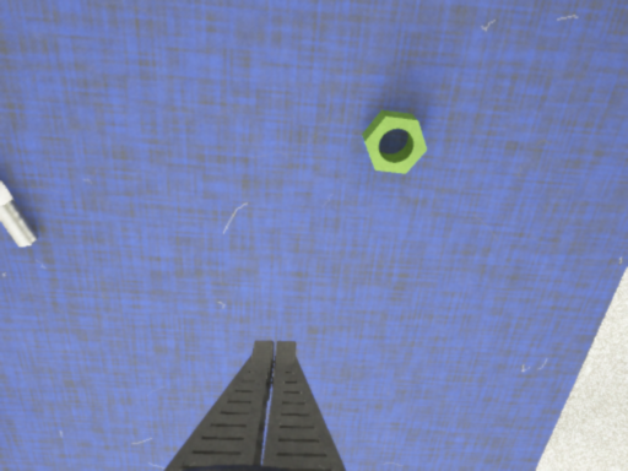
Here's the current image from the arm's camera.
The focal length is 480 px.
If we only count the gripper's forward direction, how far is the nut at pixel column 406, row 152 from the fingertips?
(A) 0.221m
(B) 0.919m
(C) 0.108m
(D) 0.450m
C
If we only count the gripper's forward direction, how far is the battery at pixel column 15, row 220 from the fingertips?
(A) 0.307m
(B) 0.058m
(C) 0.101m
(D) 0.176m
C
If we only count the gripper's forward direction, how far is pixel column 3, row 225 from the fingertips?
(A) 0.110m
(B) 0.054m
A
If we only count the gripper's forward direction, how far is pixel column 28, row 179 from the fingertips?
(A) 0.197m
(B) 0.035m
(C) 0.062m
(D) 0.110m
D
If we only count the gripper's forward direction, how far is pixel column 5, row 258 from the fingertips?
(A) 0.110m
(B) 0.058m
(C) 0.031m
A
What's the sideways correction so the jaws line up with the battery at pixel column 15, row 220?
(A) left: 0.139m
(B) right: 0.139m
A
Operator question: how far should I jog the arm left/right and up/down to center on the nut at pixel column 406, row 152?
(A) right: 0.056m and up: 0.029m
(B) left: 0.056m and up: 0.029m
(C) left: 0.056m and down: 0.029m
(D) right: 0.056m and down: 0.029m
A
